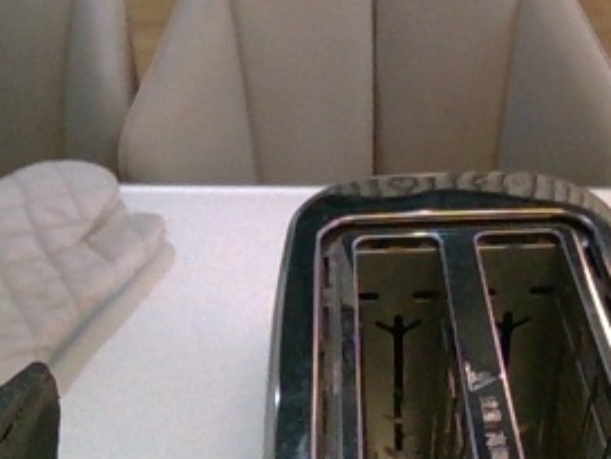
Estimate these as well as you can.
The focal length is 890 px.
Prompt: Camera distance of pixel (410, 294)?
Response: The camera sees pixel (410, 294) at a depth of 40.2 cm.

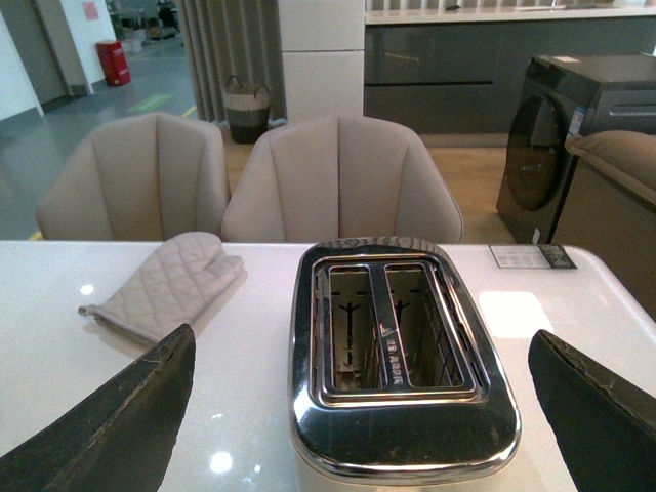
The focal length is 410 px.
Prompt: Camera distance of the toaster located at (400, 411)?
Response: The camera sees the toaster located at (400, 411) at a depth of 25.5 cm.

